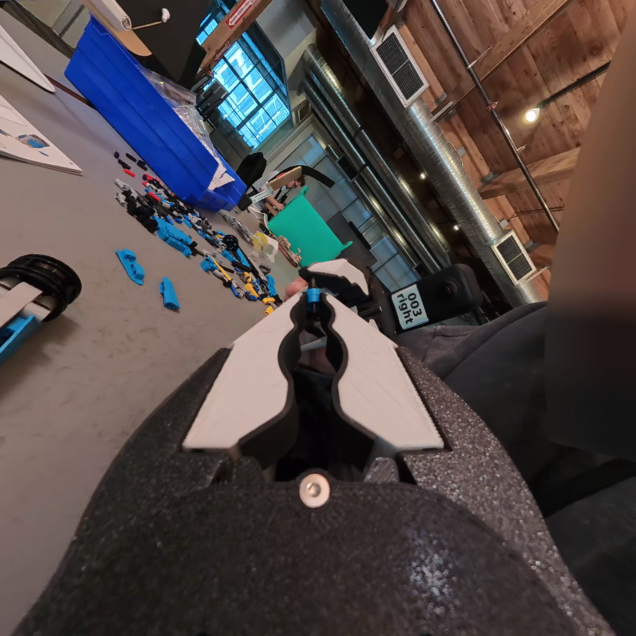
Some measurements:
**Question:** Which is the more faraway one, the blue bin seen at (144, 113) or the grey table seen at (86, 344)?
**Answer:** The more distant is the blue bin.

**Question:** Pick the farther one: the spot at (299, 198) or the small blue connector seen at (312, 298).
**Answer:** The spot at (299, 198) is further.

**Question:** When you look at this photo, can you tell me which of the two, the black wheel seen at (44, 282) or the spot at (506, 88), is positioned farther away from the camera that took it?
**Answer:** The spot at (506, 88) is farther.

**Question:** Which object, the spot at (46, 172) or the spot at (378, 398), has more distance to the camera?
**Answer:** The spot at (46, 172) is deeper.

